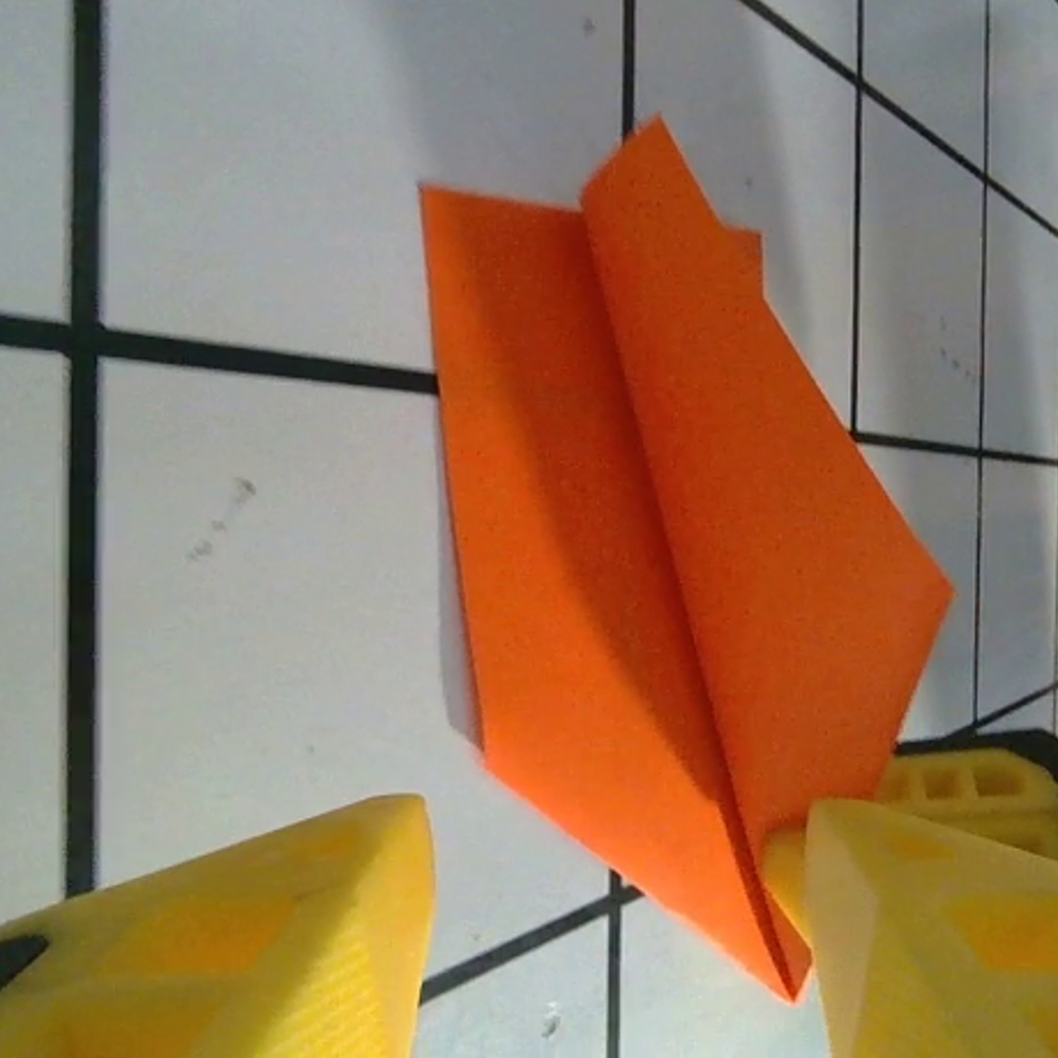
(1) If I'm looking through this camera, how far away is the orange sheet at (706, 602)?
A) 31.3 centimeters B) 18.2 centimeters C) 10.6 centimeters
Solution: B) 18.2 centimeters
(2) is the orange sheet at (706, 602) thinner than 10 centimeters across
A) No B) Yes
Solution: B) Yes
